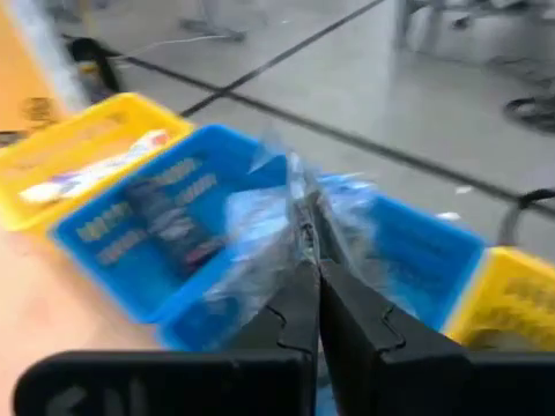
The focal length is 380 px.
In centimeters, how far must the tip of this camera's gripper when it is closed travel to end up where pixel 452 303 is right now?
10.9

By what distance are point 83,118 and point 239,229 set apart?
0.750 ft

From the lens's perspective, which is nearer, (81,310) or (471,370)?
(471,370)

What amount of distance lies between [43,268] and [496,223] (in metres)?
1.450

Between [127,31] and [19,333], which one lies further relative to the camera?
[127,31]

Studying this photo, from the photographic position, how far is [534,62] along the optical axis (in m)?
2.183

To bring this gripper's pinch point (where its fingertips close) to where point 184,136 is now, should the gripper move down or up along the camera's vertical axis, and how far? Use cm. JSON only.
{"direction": "up", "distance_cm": 7.8}

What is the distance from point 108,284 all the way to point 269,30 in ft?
9.810

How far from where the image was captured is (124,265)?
286 millimetres

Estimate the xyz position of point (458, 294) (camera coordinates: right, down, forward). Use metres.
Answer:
(0.090, 0.043, 0.186)

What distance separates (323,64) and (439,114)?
86.0cm

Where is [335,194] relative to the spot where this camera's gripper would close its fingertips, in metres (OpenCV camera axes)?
(0.026, -0.028, 0.127)

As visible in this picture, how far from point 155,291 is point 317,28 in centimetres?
294.4

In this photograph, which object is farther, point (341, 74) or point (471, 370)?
point (341, 74)

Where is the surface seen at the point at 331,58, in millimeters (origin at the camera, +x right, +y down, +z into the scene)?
(350, -974, 2440)

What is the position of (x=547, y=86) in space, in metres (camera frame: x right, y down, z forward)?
(1.442, -0.652, 1.984)

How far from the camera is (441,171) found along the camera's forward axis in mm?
1583

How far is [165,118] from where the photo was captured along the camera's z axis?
34.0cm

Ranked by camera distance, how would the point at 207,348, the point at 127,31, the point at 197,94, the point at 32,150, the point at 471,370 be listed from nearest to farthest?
the point at 471,370 < the point at 207,348 < the point at 32,150 < the point at 197,94 < the point at 127,31

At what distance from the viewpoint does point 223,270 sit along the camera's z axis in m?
0.210

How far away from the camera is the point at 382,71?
7.442ft

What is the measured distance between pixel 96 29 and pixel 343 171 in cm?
277.6

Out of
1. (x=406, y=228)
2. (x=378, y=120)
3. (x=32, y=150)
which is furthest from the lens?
(x=378, y=120)

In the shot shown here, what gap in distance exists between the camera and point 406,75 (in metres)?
2.198

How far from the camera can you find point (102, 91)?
18.25 inches

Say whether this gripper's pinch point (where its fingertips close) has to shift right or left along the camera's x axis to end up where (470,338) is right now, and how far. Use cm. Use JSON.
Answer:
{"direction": "right", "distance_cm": 10.0}

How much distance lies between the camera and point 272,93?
2.177m
